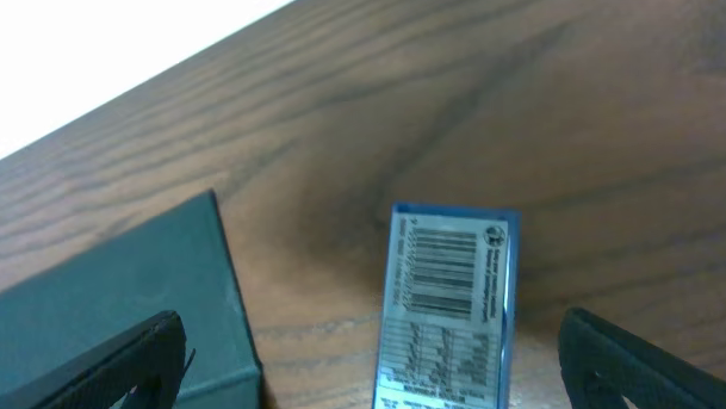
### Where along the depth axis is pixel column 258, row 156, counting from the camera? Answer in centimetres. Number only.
16.8

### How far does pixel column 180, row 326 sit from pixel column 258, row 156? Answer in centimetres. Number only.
8.8

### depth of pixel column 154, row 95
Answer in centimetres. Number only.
19.1

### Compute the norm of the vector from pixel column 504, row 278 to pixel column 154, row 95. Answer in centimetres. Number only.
18.2

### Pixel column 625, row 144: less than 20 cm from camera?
yes

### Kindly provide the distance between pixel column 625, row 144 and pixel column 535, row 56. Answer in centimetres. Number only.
4.4

